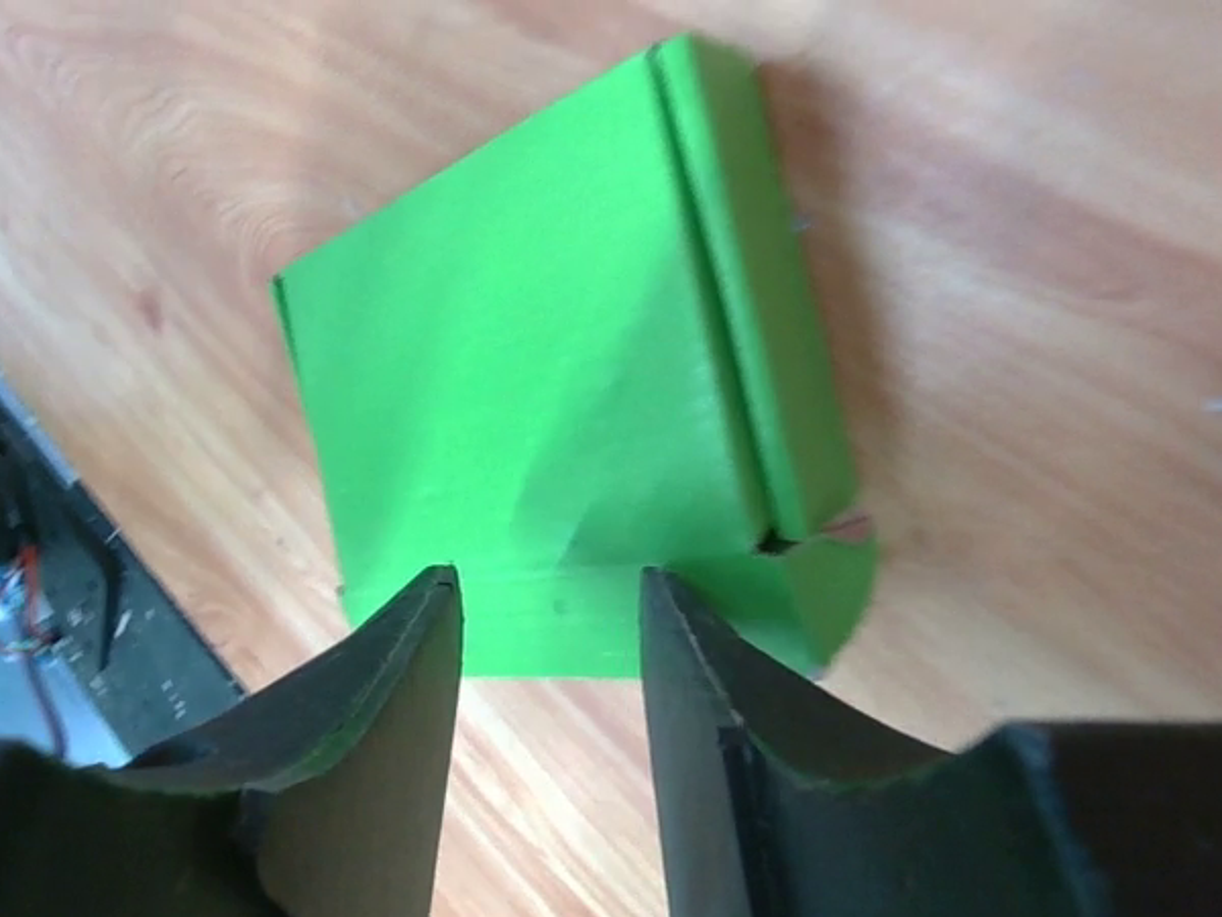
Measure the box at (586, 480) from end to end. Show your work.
Actual size ≈ 10.1 cm
Edges: (505, 132), (633, 680)
Apparent size = √((633 - 505)² + (680 - 132)²) = 563 px
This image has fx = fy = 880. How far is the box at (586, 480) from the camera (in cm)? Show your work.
Depth = focal length · actual size / apparent size = 880 · 10.1 / 563 = 15.8 cm
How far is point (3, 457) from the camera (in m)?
0.423
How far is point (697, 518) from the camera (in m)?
0.141
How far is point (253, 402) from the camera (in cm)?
28.4
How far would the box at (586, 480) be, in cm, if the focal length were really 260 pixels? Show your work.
Depth = focal length · actual size / apparent size = 260 · 10.1 / 563 = 4.7 cm
